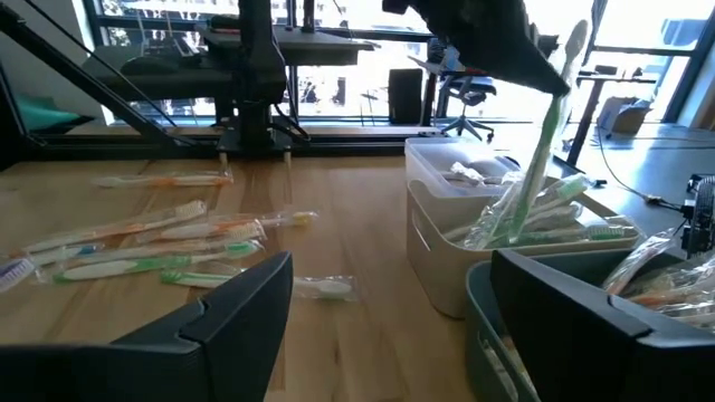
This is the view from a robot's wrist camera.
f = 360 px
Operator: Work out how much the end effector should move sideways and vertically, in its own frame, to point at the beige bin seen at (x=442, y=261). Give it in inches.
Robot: Right: 2.1 in, down: 3.9 in.
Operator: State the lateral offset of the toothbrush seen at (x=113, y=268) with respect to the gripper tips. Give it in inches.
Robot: Left: 10.1 in.
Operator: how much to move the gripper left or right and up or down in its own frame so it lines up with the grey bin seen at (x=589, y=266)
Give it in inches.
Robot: Right: 6.8 in, down: 3.9 in.
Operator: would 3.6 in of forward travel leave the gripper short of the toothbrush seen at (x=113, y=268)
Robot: Yes.
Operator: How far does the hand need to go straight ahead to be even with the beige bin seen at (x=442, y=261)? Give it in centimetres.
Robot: 17.0 cm.
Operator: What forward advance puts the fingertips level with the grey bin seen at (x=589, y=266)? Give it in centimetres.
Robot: 16.3 cm.
